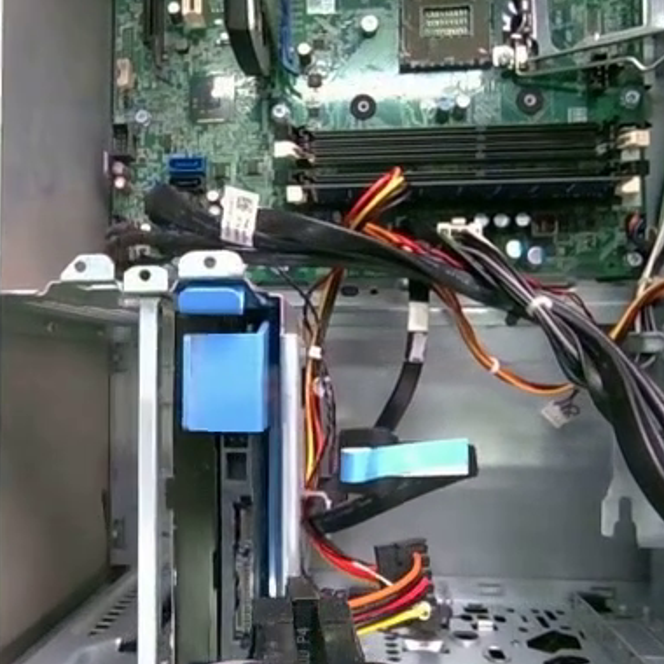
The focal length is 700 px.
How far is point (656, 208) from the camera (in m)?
0.309
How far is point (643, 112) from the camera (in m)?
0.305
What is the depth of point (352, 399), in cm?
33.4
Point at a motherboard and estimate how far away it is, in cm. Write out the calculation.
Position in the image: (296, 63)
Opposite edges: (114, 91), (645, 105)
Size in pixels = √((645 - 114)² + (105 - 91)²) = 531 px
Actual size ≈ 24.3 cm
Depth = focal length · actual size / size in pixels = 700 · 24.3 / 531 = 32.0 cm
